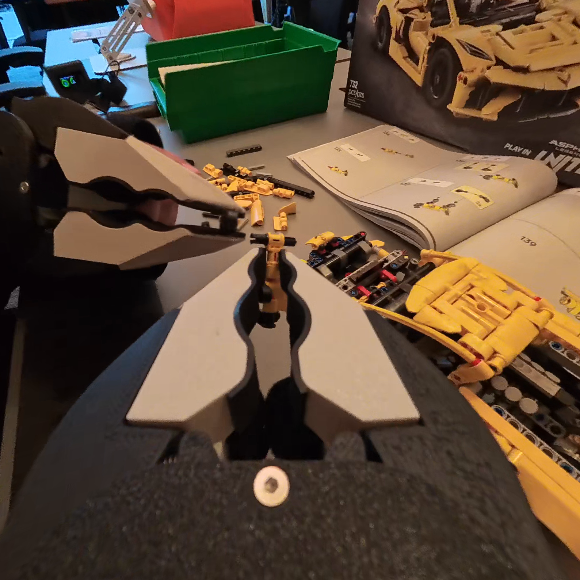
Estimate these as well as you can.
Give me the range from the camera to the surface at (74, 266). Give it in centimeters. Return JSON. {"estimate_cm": 14.7}
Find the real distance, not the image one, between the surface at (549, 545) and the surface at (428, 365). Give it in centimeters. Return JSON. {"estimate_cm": 17.4}
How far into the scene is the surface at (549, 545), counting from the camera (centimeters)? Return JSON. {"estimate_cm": 16.4}
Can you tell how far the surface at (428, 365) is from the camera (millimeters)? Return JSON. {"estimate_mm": 79}
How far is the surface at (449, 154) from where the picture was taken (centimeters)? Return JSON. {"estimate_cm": 41.4}
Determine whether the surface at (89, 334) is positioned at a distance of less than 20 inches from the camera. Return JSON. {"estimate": true}
